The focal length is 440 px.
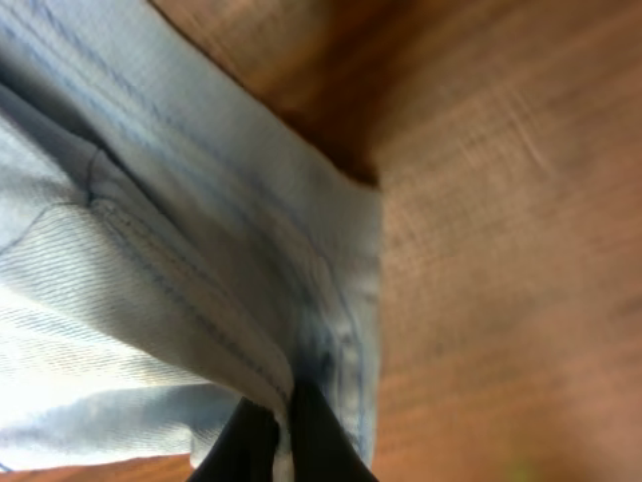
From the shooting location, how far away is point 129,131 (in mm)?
80

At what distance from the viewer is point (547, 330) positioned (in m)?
0.111

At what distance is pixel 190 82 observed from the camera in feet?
0.244

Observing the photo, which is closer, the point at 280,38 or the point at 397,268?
the point at 280,38

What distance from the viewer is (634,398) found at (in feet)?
0.417

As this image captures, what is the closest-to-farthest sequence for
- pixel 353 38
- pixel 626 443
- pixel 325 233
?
pixel 353 38 → pixel 325 233 → pixel 626 443

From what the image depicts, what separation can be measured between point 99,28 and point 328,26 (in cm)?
3.8

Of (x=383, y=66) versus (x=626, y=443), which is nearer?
(x=383, y=66)

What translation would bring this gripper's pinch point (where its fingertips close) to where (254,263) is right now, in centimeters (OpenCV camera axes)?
(-0.6, -3.0, 0.0)

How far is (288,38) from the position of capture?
0.232ft

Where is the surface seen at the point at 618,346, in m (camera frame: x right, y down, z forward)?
(0.074, 0.026, 0.114)

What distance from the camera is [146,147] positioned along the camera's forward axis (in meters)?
0.082

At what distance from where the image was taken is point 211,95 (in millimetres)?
76

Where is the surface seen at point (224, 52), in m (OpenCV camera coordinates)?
(-0.016, -0.032, 0.072)

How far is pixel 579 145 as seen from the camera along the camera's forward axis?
8.1 centimetres

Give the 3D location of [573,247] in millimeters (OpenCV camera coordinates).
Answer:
(53, 1, 95)

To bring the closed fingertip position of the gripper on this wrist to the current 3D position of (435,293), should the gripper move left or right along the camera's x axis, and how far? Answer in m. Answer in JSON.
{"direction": "right", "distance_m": 0.036}

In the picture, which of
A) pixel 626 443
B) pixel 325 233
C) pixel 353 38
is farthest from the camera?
pixel 626 443

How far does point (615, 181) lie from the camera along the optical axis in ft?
0.280

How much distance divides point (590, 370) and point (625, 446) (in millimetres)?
44

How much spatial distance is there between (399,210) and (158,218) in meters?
0.050

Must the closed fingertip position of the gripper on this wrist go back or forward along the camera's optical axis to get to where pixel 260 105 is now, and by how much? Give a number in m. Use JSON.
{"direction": "back", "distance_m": 0.018}

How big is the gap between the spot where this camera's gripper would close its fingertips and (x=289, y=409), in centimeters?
1.0

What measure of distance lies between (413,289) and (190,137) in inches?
2.41

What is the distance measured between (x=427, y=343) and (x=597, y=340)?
0.041 m

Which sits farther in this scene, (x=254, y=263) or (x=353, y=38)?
(x=254, y=263)

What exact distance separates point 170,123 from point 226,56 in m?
0.016
